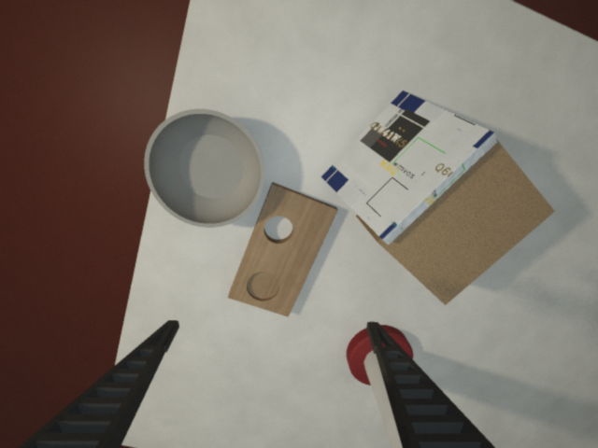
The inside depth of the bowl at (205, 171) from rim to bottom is 0.030 m.
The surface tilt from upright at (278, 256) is 90°.
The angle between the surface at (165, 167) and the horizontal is 45°.
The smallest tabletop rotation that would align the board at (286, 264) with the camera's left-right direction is 67°.
